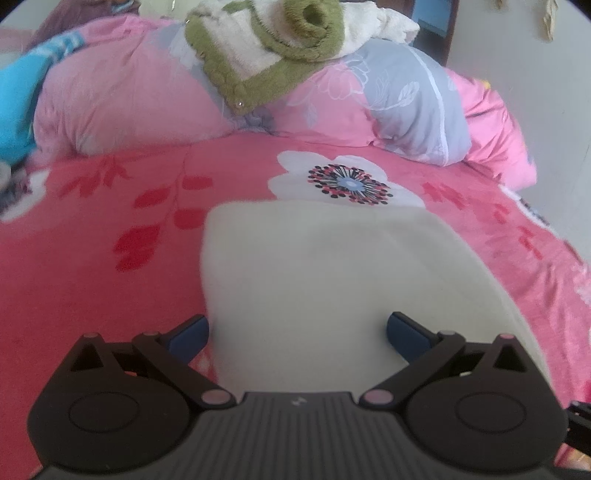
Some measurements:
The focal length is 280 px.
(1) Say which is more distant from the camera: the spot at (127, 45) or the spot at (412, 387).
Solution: Measured from the camera, the farther of the spot at (127, 45) and the spot at (412, 387) is the spot at (127, 45).
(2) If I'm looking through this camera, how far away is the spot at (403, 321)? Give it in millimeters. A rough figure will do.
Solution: The distance between the lens and the spot at (403, 321) is 122 mm.
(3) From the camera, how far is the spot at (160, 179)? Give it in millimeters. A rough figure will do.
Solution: The distance between the lens and the spot at (160, 179) is 359 mm.
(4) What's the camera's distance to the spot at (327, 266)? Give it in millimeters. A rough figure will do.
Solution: In this image, the depth of the spot at (327, 266) is roughly 182 mm.
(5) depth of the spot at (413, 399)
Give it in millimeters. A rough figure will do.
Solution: From where the picture was taken, the spot at (413, 399) is about 56 mm away.
